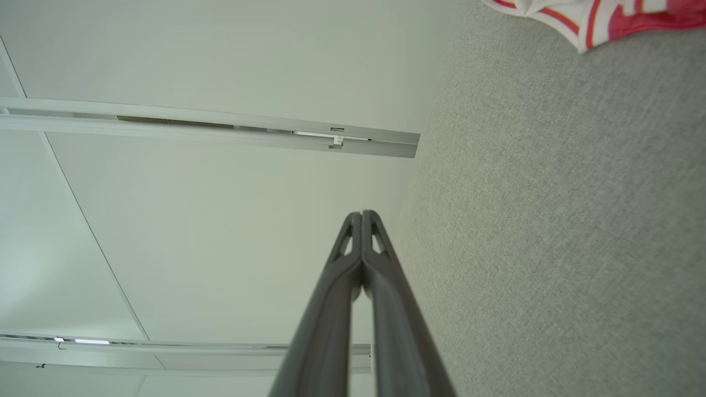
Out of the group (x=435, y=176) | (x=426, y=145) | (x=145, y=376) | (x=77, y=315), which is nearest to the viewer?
(x=435, y=176)

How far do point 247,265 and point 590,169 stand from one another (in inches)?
40.12

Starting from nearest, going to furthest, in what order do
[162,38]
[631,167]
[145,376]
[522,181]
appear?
[631,167] → [522,181] → [162,38] → [145,376]

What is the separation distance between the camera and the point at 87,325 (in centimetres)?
113.6

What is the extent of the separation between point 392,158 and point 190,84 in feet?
1.81

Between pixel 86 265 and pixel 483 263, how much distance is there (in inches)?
53.29

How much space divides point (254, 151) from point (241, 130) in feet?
0.21

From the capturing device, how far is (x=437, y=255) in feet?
1.01

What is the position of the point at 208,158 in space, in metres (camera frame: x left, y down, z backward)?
(0.402, -0.105, -0.760)

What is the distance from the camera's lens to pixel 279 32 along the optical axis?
601mm

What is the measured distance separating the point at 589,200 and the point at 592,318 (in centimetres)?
6.2

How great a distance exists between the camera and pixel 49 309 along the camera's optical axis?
1.08 meters

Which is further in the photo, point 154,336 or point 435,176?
point 154,336

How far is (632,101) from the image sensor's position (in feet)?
0.41

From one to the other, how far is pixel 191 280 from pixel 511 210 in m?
1.14

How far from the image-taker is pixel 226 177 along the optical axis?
2.608ft

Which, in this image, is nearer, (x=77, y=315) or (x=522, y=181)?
(x=522, y=181)

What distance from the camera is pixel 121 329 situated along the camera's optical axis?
1167 mm

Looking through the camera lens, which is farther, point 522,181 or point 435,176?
point 435,176

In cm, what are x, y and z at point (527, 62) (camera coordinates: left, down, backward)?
(-12.6, -9.5, -19.1)

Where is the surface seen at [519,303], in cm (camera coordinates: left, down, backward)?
(-11.6, 7.5, -18.5)

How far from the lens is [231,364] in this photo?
1309 mm

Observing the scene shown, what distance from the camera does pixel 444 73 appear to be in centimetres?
33.7
